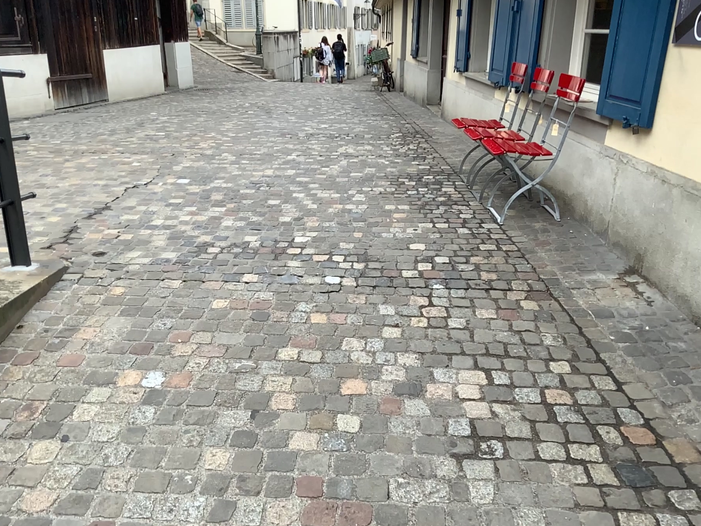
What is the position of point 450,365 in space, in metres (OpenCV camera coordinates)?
(0.40, 0.41, 2.51)

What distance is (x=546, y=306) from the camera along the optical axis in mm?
2982

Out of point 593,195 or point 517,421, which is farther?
point 593,195

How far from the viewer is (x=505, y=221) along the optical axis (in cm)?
413

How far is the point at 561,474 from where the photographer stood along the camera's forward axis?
1.94 metres

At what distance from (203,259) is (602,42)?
8.53ft

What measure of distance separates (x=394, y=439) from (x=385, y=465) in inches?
5.3

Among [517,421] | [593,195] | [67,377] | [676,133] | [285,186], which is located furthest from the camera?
[285,186]

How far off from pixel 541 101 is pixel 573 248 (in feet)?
4.06

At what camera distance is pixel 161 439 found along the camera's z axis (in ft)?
6.79

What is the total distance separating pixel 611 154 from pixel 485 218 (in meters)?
0.93

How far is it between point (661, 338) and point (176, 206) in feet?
10.5

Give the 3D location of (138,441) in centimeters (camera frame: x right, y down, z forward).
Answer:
(-70, 59, 205)

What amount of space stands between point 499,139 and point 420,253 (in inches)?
42.7

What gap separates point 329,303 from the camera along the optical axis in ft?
9.81

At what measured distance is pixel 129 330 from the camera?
2.72 meters

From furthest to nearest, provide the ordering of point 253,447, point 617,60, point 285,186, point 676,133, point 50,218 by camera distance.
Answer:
point 285,186, point 50,218, point 617,60, point 676,133, point 253,447

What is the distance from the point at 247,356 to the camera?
2538 mm

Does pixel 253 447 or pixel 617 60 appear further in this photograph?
pixel 617 60

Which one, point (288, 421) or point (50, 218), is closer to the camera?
point (288, 421)

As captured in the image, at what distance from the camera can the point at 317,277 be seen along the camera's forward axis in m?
3.28

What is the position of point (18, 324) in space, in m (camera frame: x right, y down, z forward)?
(-1.47, 0.27, 2.75)

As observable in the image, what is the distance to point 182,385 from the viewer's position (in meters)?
2.35
